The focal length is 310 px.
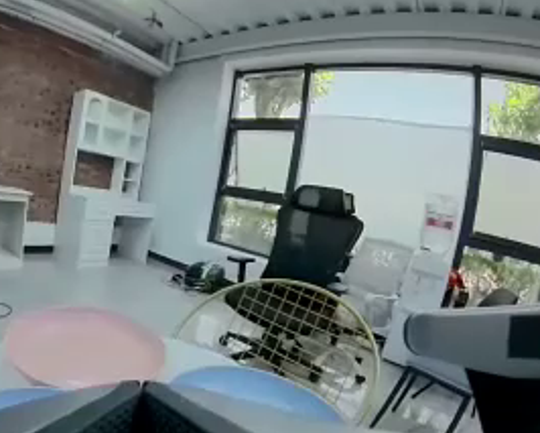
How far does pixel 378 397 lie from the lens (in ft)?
6.146

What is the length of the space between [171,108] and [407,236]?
302.0 cm

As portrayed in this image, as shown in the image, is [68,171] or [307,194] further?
[68,171]

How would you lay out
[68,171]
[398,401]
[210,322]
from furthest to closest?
[68,171]
[210,322]
[398,401]

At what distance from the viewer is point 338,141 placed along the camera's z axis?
3.249 m

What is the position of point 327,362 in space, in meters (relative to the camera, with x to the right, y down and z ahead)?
(0.437, 0.968, 2.087)

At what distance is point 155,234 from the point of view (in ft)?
12.088

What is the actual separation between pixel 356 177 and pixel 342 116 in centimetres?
62.6

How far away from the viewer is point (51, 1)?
2285mm

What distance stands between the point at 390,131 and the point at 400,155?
246 millimetres

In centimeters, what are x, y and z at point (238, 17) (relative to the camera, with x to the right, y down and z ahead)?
(-18.7, -207.3, 300.5)

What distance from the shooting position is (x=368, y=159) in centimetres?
313.4

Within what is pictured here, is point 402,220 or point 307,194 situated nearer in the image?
point 307,194

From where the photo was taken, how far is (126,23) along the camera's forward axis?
3.000 metres

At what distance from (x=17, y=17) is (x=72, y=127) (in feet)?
4.294

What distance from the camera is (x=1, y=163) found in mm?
2140

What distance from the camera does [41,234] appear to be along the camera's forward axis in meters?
2.652

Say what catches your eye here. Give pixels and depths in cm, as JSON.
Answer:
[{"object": "pink plate", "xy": [82, 344], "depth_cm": 39.9}]
